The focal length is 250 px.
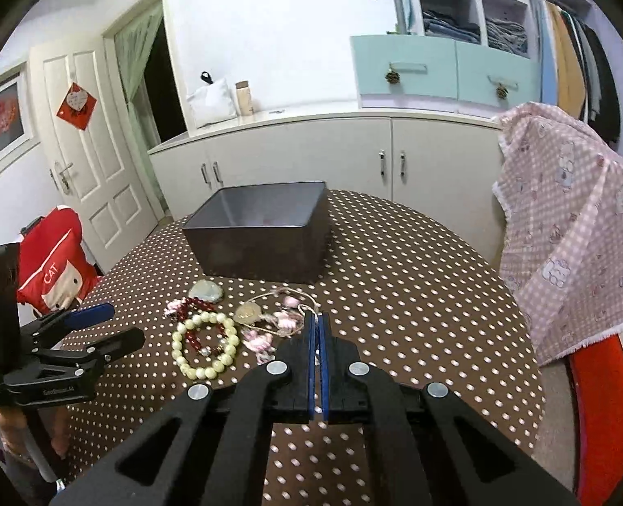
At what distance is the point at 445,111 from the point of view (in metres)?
0.713

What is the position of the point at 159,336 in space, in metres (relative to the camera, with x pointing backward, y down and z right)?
(-0.214, 0.085, -0.156)

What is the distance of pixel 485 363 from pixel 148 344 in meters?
0.308

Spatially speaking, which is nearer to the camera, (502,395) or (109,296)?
(502,395)

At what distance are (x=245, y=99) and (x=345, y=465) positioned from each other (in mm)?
1380

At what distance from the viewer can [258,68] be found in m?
1.057

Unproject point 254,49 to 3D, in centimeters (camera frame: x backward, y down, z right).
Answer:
(-98.4, -107.4, -30.0)

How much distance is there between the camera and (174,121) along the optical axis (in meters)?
1.816

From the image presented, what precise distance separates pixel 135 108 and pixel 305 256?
8.108ft

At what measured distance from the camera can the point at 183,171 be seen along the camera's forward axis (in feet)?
3.443

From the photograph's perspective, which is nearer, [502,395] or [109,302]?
[502,395]

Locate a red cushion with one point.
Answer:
[51,269]

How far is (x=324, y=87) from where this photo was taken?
1.068 metres

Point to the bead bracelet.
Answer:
(206, 346)

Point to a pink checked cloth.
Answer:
[568,244]

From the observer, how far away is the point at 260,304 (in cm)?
23.5

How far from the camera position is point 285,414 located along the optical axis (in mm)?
63

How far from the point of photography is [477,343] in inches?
6.36

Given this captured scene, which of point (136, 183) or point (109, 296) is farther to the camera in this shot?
point (136, 183)

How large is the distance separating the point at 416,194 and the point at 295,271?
2.502 ft
